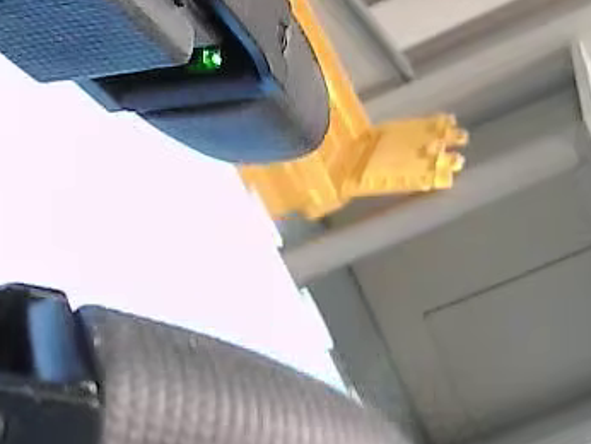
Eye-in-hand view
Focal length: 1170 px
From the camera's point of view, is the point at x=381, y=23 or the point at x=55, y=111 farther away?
the point at x=381, y=23
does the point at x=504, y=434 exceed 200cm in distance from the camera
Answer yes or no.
yes
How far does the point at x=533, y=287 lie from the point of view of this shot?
227cm
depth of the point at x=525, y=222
224cm
